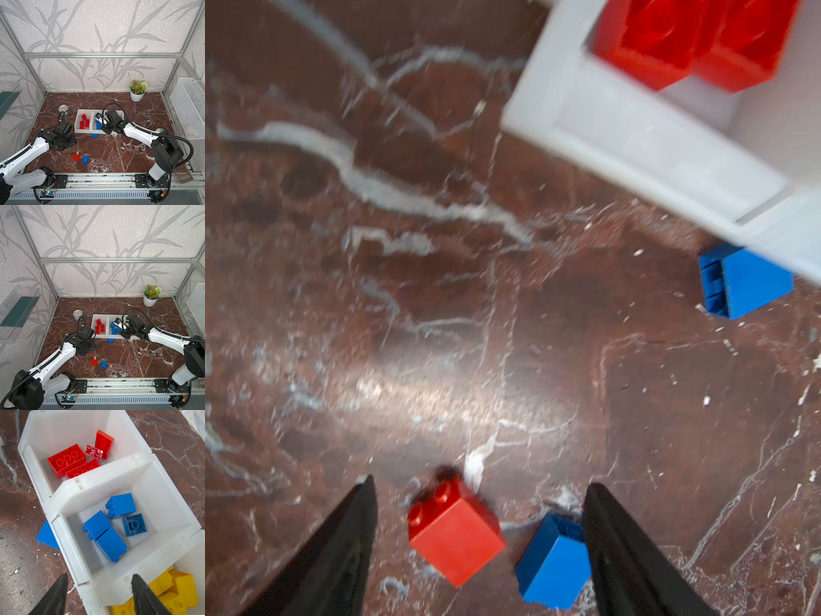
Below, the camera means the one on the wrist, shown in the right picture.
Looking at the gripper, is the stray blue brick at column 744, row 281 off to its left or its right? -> Right, that's it.
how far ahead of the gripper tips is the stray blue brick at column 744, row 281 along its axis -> 93 mm or so.
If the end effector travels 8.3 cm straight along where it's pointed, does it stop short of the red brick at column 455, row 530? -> No.
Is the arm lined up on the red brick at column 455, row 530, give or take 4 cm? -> No.
